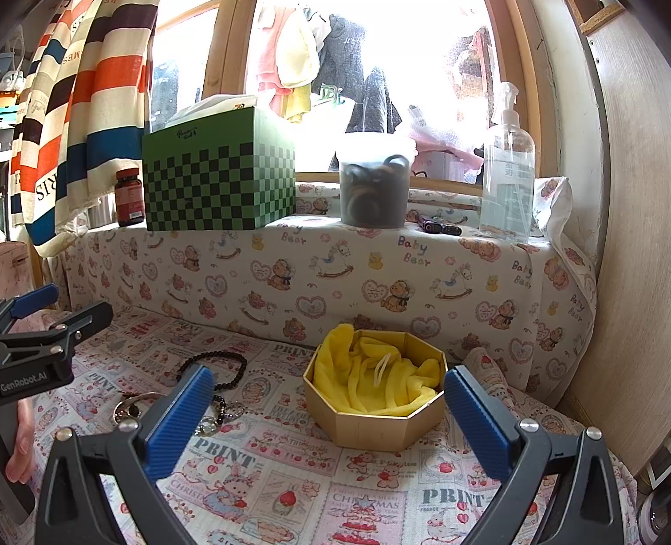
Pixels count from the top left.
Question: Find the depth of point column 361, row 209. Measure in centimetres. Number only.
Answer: 29.2

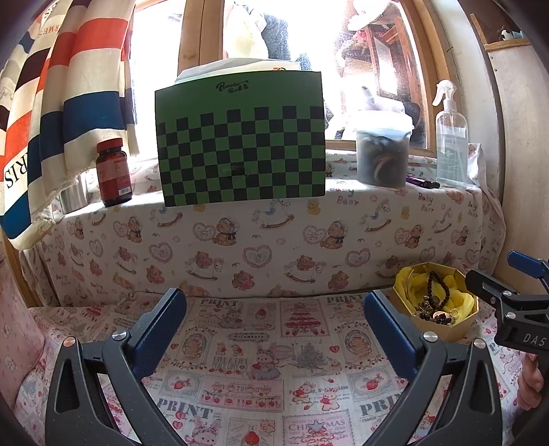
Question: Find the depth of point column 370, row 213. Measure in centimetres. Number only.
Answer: 24.3

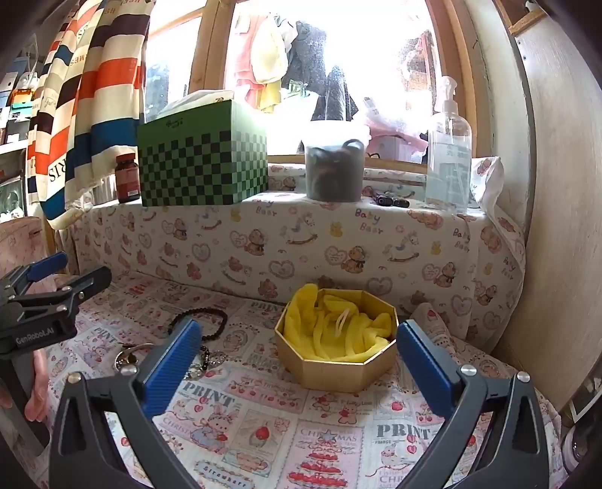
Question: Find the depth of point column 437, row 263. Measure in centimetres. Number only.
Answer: 26.3

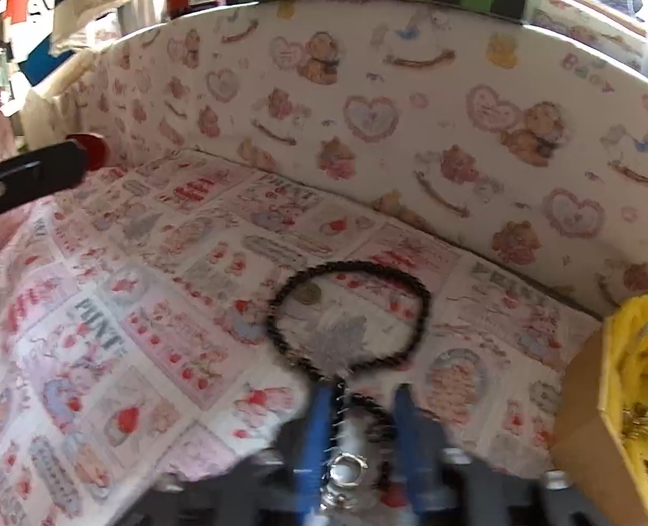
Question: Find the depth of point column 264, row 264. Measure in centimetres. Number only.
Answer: 18.1

